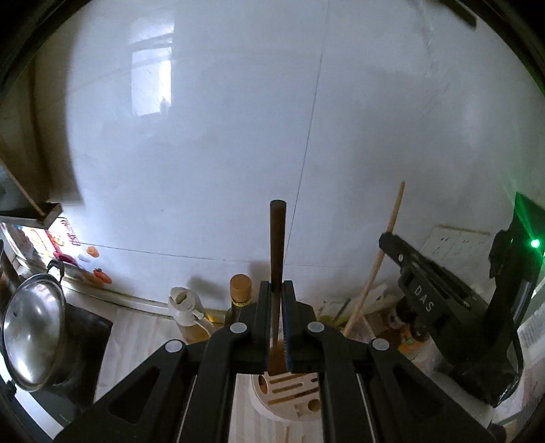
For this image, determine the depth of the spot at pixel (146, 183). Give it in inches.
9.0 inches.
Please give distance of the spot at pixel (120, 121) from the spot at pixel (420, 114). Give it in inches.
13.7 inches.
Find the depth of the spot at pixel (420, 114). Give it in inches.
6.7 inches.
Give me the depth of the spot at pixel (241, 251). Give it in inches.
12.2 inches.
